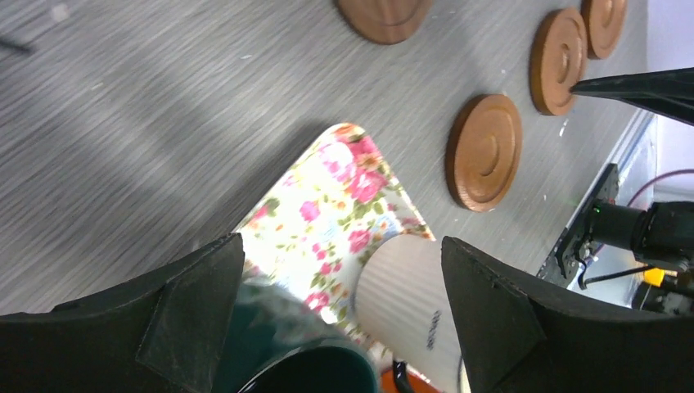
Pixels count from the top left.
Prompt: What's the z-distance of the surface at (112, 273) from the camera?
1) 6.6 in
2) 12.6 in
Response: 1

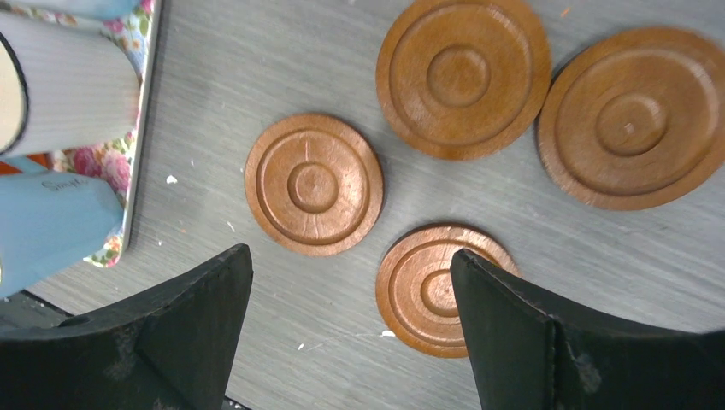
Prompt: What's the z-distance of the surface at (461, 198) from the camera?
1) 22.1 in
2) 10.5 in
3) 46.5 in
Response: 2

